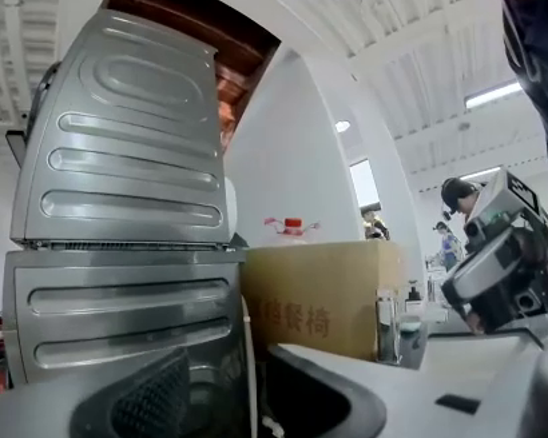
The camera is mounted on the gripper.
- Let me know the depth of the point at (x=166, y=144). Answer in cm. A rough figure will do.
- 44 cm
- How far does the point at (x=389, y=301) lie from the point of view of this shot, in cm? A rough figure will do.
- 41 cm
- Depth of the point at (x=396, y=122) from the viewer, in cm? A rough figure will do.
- 272 cm
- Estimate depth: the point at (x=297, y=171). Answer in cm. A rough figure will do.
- 137 cm
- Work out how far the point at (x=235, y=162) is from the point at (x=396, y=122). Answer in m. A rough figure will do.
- 2.47 m
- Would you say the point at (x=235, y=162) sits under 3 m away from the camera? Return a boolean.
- True
